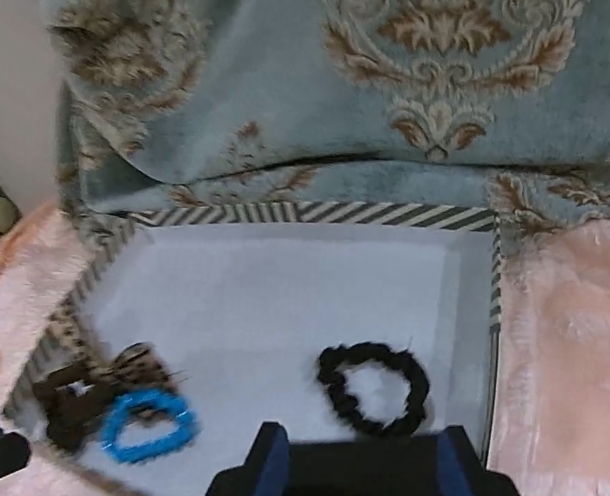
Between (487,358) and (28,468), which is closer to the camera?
(487,358)

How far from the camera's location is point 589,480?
0.15 metres

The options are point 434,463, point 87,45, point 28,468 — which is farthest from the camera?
point 87,45

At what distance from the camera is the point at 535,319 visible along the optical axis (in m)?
0.23

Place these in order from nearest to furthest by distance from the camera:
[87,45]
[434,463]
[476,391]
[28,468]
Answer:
[434,463] < [476,391] < [28,468] < [87,45]

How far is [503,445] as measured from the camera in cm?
17.8

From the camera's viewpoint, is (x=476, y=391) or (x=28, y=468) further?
(x=28, y=468)

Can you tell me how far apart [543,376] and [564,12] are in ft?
0.87

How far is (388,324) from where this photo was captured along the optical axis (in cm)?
25.4

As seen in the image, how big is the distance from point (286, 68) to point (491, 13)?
0.17m

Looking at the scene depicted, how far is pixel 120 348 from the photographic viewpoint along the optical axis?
300 mm

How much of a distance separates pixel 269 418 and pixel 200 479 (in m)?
0.05

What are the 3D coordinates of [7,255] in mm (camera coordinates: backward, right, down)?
(-538, -465, -13)

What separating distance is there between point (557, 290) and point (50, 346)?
0.39m

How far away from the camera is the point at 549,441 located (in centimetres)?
17.0

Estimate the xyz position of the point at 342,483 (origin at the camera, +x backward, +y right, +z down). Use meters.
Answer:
(-0.157, 0.014, 0.098)

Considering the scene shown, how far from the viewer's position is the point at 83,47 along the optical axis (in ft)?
1.17

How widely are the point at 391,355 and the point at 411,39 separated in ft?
0.79

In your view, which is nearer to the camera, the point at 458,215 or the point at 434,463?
the point at 434,463

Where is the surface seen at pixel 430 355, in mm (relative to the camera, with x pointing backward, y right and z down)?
(-230, 72, 61)

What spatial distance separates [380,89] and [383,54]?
0.100 ft

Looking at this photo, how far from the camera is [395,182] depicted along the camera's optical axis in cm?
33.0

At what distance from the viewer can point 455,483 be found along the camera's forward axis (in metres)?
0.09
